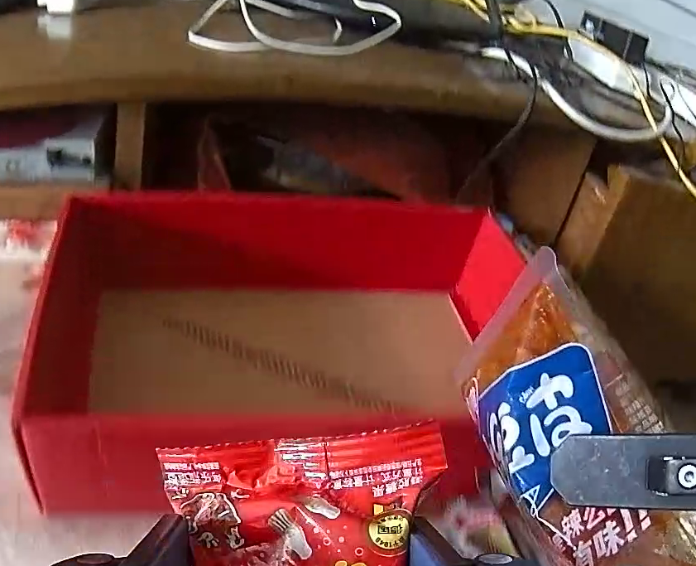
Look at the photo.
Estimate how far from the lens the point at (403, 38) is.

Approx. 546 millimeters.

Estimate how far from the lens the point at (36, 460) is.

Approx. 224 millimeters.

Estimate how far from the lens the point at (355, 549) is.

Approx. 127 millimeters.

Estimate how far from the lens the point at (449, 110) is.

Approx. 471 millimeters.

Estimate how far from the lens the point at (448, 383) is.

Approx. 383 millimeters.

Estimate how far from the lens the point at (407, 8) is.

Approx. 563 millimeters.

